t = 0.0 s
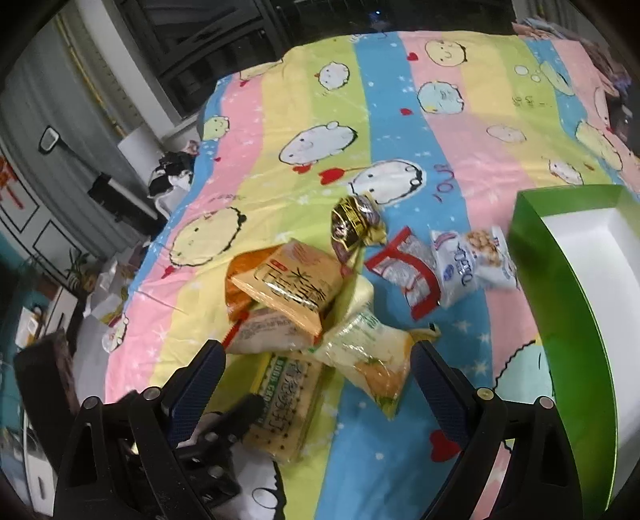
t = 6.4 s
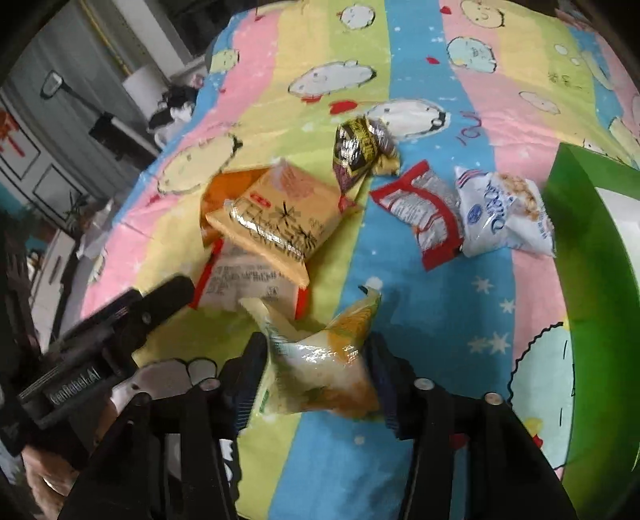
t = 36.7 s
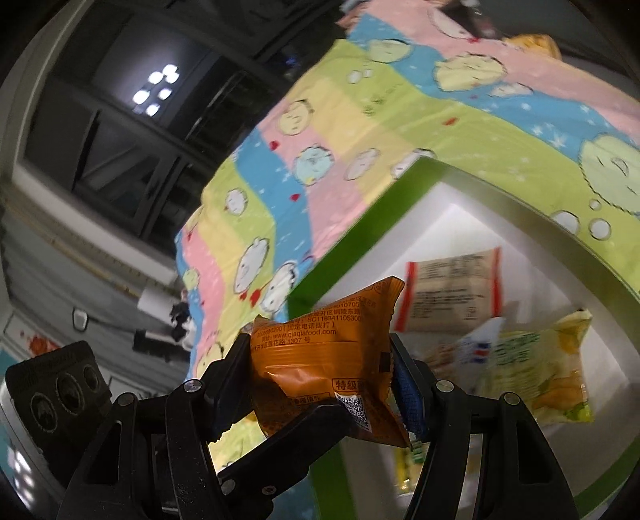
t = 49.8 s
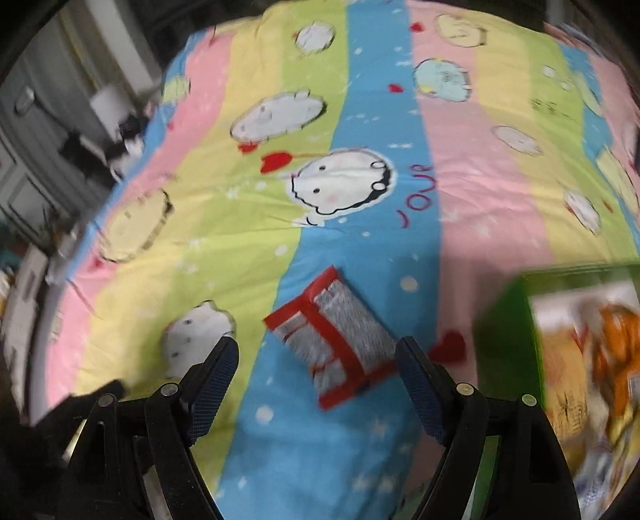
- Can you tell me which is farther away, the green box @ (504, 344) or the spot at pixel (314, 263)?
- the spot at pixel (314, 263)
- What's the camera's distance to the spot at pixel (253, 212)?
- 22.9 centimeters
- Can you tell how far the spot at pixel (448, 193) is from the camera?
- 19.4 centimeters
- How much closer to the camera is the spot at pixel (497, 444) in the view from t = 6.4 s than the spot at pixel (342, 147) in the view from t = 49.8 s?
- 21.2 centimeters
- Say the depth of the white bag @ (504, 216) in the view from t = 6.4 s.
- 10.6 centimeters
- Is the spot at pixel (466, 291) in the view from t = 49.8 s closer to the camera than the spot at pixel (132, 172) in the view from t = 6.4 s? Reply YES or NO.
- YES
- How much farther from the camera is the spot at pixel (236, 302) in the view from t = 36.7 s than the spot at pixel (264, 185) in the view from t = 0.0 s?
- 17.1 centimeters
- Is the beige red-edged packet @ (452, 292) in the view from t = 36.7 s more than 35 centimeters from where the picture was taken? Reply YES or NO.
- NO
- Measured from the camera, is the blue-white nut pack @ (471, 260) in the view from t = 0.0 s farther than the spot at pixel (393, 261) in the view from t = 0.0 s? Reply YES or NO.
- NO
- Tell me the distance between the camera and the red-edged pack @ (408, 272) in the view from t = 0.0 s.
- 19.6 centimeters
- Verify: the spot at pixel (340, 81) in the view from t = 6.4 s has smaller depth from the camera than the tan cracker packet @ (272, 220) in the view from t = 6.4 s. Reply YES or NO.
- NO
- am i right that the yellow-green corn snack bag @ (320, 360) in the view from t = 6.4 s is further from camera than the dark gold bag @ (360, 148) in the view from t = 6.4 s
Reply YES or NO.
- NO
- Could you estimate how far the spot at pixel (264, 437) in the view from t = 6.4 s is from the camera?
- 12.3 centimeters
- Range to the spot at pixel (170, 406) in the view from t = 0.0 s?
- 6.1 centimeters
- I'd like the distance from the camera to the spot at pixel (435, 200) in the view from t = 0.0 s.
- 25.5 centimeters
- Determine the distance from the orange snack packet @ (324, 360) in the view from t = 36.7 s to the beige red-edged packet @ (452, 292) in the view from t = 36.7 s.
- 13.7 centimeters
